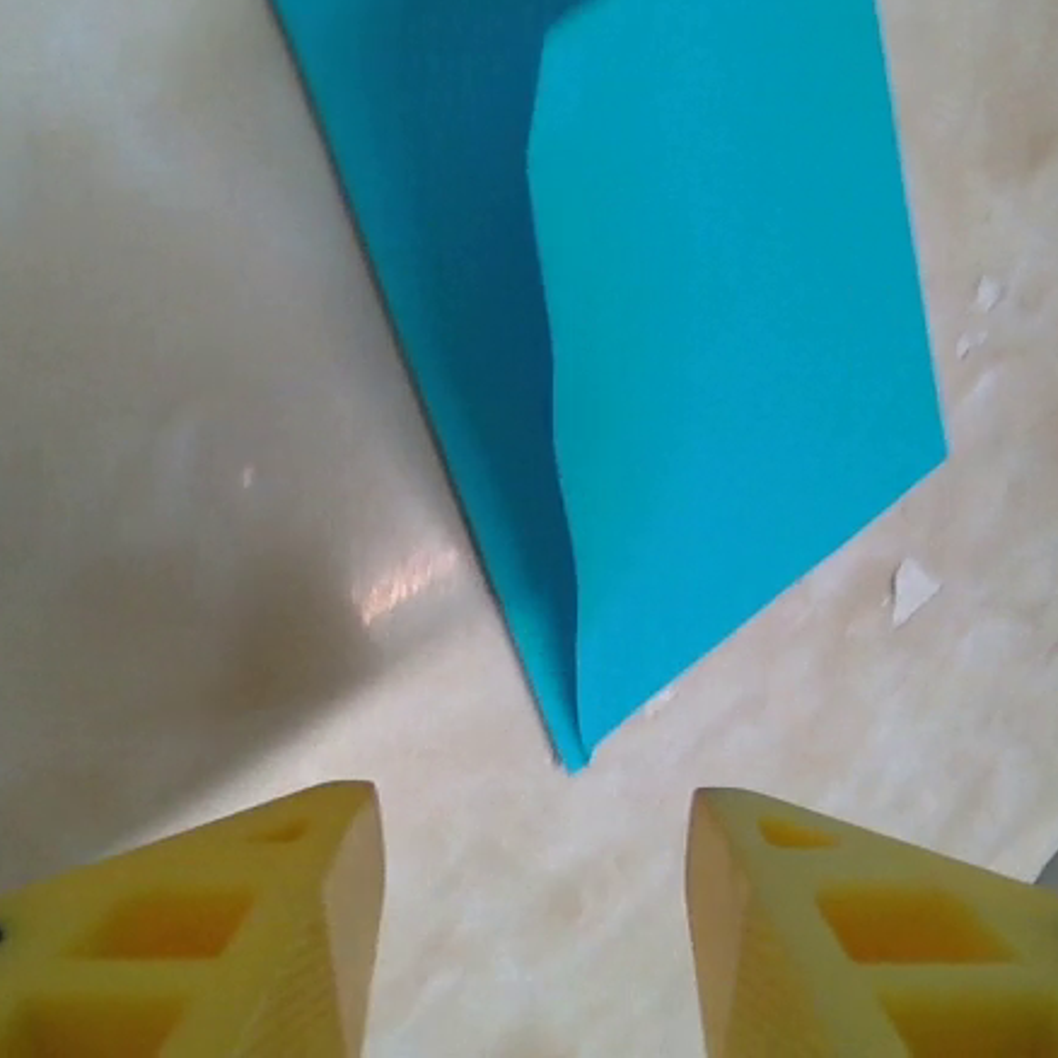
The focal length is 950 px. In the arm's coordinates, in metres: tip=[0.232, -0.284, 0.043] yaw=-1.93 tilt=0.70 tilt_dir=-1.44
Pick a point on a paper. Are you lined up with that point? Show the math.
Paper: pixel (737, 334)
Going straight down, the gripper lands at: (390, 733)
Error right in the picture ≈ 0.055 m
Error up in the picture ≈ 0.050 m
Picture right, in the arm's axes = (cos(yaw), sin(yaw)) = (cos(-1.93), sin(-1.93)) = (-0.352, -0.936)
Picture up, in the arm's axes = (-sin(yaw), cos(yaw)) = (0.936, -0.352)
Move = error right × picture right + error up × picture up = 0.055 × (-0.352, -0.936) + 0.050 × (0.936, -0.352) = (0.027, -0.069) m
New position = tip + move = (0.232, -0.284) + (0.027, -0.069) = (0.259, -0.353) m
Distance to move = √(0.027² + (-0.069)²) = 0.074 m
Lined up (within 0.02 m)? 0.074 ≥ 0.02, so no
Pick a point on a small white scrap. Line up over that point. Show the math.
Small white scrap: pixel (916, 590)
Going straight down, the gripper lands at: (390, 733)
Error right in the picture ≈ 0.109 m
Error up in the picture ≈ 0.002 m
Picture right, in the arm's axes = (cos(yaw), sin(yaw)) = (cos(-1.93), sin(-1.93)) = (-0.352, -0.936)
Picture up, in the arm's axes = (-sin(yaw), cos(yaw)) = (0.936, -0.352)
Move = error right × picture right + error up × picture up = 0.109 × (-0.352, -0.936) + 0.002 × (0.936, -0.352) = (-0.036, -0.103) m
New position = tip + move = (0.232, -0.284) + (-0.036, -0.103) = (0.196, -0.387) m
Distance to move = √((-0.036)² + (-0.103)²) = 0.109 m
Lined up to begin with (within 0.02 m)? 0.109 ≥ 0.02, so no
